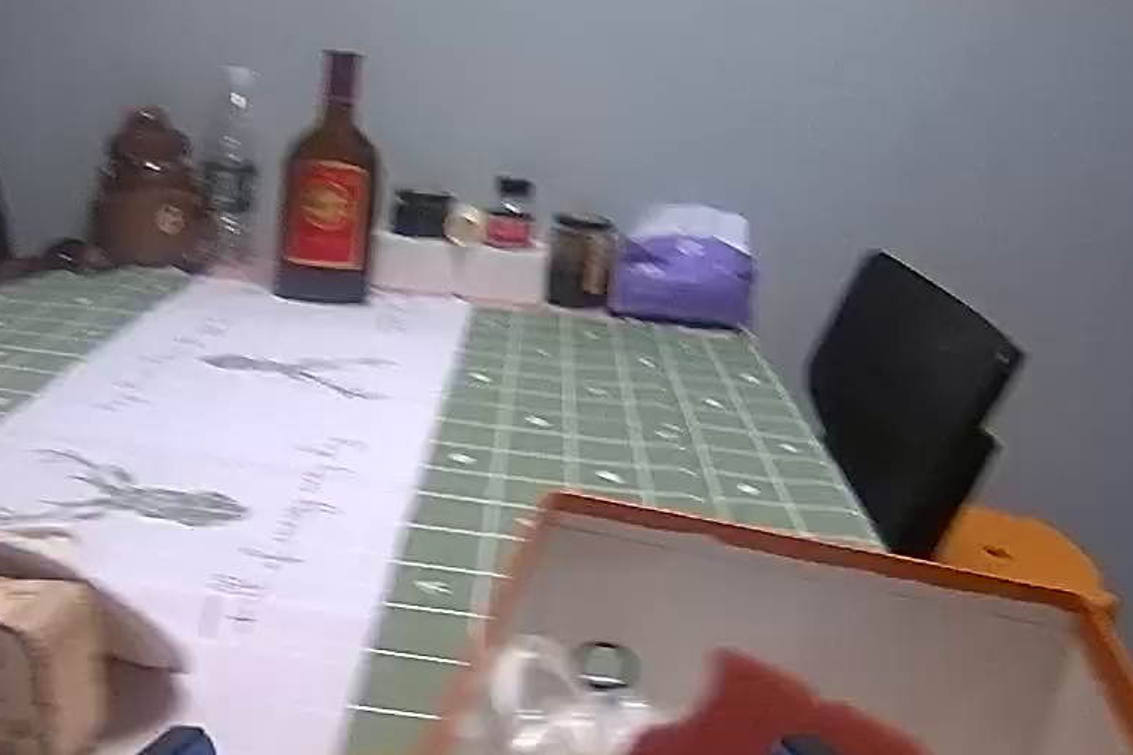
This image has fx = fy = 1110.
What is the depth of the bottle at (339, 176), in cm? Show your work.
Actual size ≈ 9.8 cm
Endpoints: (282, 172), (378, 180)
Size in the image = √((378 - 282)² + (180 - 172)²) = 96 px
Depth = focal length × actual size / size in the image = 1110 × 9.8 / 96 = 113.3 cm
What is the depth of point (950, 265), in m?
1.23
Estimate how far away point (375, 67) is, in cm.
118.3
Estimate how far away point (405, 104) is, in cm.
119.9
